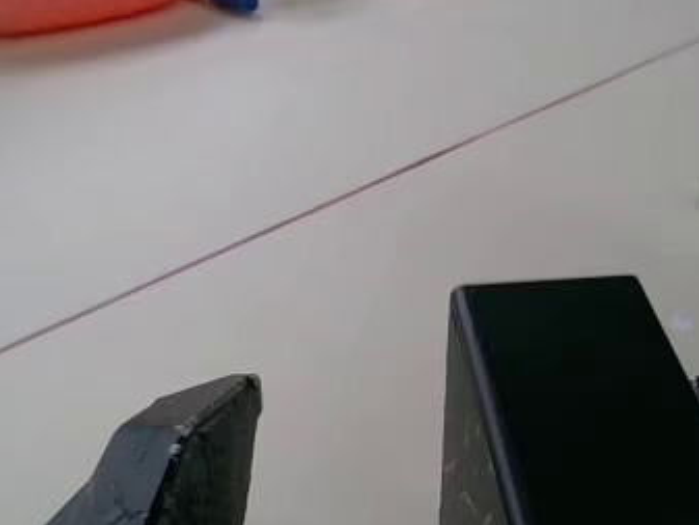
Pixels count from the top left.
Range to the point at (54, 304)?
0.210 m
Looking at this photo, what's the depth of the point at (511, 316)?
0.087 m
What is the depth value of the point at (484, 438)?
0.076 m
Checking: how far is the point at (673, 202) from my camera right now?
0.234 m
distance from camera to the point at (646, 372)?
0.079 m
